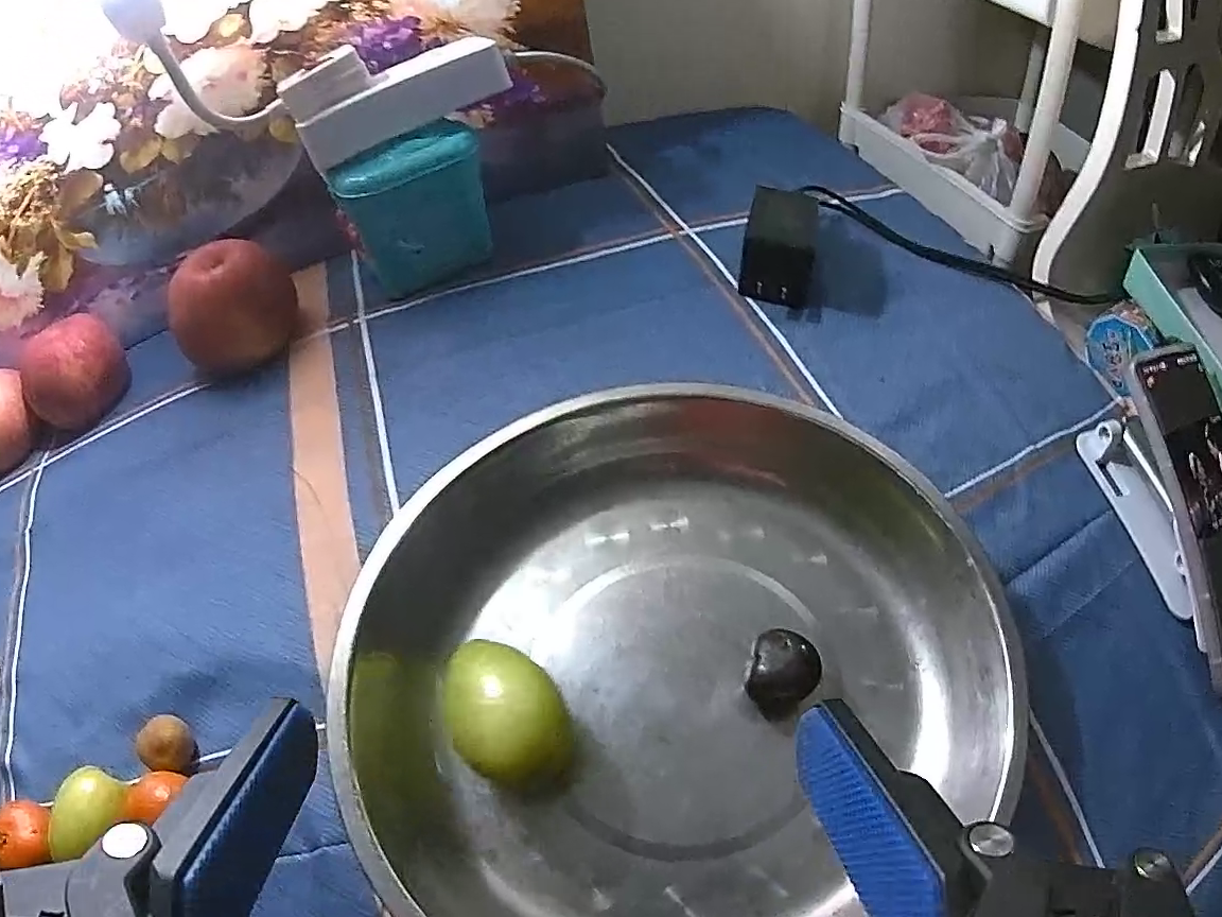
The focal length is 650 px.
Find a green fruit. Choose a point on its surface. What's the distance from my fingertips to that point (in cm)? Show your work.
Where the fingertips would meet: pixel (557, 707), depth: about 12.9 cm
Green fruit: pixel (504, 710), depth: about 19.2 cm
Ahead = object depth - fingertip depth = 19.2 - 12.9 = 6.3 cm
Right of the fingertips: about -1.6 cm
Down from the fingertips: about 1.9 cm
Distance = sqrt(ahead^2 + right^2 + down^2) = sqrt(6.3^2 + (-1.6)^2 + 1.9^2) = 6.8 cm
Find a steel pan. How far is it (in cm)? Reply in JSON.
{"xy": [663, 902], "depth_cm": 18.4}
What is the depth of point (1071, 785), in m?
0.174
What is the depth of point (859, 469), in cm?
23.1
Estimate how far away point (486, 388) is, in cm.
30.7
